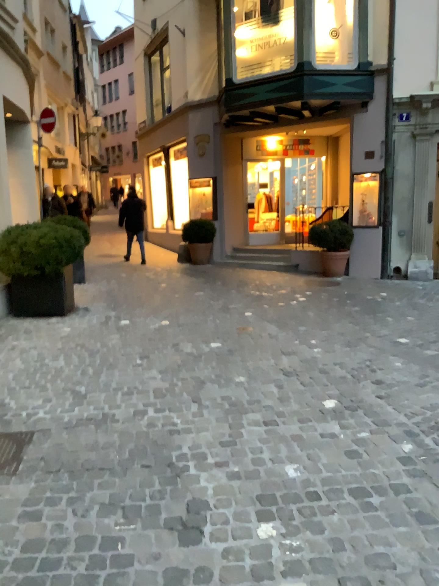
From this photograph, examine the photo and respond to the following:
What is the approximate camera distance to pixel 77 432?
2.85m

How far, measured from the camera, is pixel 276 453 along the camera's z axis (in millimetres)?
2607

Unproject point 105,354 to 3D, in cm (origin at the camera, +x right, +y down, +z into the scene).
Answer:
(-100, 60, 428)

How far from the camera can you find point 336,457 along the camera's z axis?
2.55 metres

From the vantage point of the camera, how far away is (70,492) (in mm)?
2256

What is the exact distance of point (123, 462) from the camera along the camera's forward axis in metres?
2.52

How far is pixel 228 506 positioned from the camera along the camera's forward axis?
2156mm

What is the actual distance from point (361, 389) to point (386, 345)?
1.19 m

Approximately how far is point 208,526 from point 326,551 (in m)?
0.48

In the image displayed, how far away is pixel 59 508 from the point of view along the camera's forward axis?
7.02 ft

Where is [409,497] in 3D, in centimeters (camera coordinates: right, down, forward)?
(86, 95, 220)

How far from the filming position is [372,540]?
1.92 m

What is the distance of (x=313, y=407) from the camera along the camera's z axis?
320cm

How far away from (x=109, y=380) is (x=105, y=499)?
60.8 inches

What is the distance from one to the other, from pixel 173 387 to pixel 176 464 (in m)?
1.10

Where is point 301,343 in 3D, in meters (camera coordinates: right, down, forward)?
(0.80, 0.54, 4.66)
